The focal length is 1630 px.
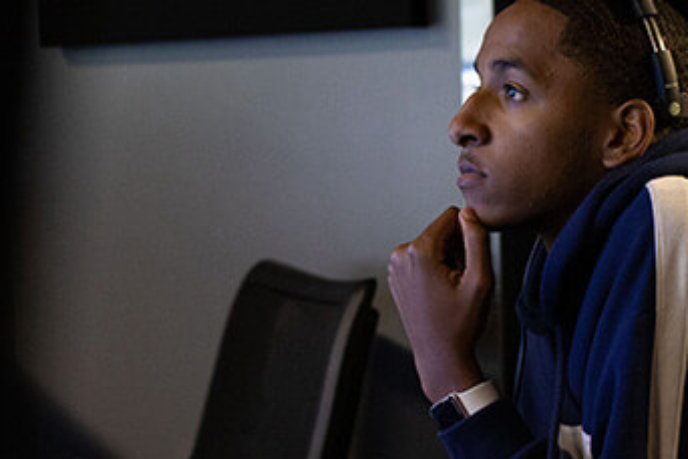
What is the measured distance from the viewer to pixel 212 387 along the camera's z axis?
89.1 inches

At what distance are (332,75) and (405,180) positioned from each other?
18 centimetres

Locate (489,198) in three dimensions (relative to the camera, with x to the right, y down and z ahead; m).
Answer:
(0.13, -0.03, 1.42)

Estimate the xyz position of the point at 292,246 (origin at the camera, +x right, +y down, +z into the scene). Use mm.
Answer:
(-73, 24, 2318)

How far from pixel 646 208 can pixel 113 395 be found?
1286 mm

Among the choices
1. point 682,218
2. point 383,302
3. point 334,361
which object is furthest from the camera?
point 383,302

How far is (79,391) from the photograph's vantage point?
2.39 meters

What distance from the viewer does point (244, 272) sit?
7.74 ft

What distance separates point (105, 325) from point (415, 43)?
0.62 m

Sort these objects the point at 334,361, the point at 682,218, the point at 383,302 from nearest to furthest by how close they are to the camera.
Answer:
1. the point at 682,218
2. the point at 334,361
3. the point at 383,302

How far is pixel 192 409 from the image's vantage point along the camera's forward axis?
7.84ft

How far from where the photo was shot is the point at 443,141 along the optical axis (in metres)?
2.18

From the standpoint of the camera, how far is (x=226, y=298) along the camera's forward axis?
2.38 meters

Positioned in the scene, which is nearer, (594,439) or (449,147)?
(594,439)

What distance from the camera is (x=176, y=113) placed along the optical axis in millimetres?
2352

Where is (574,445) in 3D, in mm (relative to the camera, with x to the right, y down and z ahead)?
(184, 173, 1298)

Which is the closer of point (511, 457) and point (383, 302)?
point (511, 457)

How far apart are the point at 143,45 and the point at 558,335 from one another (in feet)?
3.76

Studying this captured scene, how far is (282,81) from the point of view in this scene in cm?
229

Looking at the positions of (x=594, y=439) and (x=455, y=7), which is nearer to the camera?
(x=594, y=439)

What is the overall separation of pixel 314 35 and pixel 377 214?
0.87 feet

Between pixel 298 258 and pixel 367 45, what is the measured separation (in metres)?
0.32

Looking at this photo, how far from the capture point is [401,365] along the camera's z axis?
7.37ft
